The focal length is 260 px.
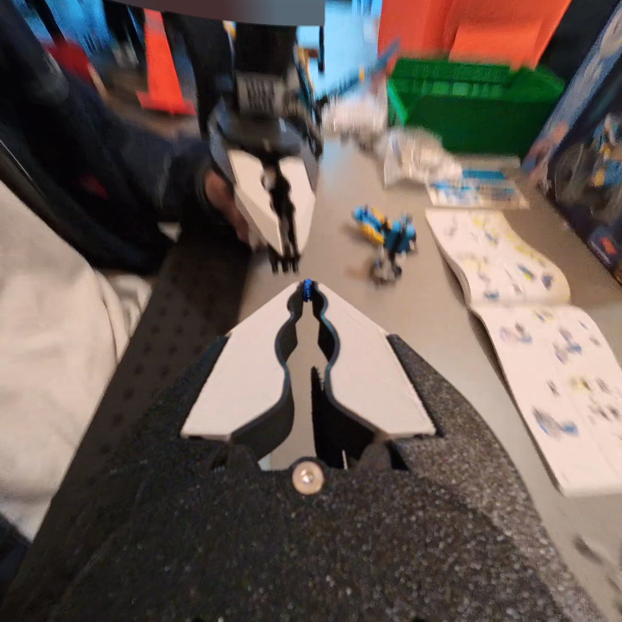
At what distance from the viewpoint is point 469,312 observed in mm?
315

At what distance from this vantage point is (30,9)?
239.1 centimetres

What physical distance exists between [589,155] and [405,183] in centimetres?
25.5

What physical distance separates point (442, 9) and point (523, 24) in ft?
0.575

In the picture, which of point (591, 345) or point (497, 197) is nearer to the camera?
point (591, 345)

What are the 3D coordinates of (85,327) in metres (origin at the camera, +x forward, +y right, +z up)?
(0.265, -0.229, -0.017)

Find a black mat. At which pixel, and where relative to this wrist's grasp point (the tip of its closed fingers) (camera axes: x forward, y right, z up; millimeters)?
[189, 303], offset (126, -129, -7)

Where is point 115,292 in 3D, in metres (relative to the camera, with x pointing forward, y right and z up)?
(0.343, -0.257, 0.024)

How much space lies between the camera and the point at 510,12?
1.702 feet

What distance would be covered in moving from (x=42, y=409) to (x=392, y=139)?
590mm

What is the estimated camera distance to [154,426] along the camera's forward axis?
65mm

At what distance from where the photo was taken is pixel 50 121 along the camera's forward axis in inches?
9.61

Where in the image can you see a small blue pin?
[306, 295]

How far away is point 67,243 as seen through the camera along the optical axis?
0.983ft

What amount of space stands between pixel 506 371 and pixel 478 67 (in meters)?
0.683

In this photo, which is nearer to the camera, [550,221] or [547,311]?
[547,311]

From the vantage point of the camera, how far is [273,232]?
0.184 m

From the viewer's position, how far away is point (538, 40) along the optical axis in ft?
1.860
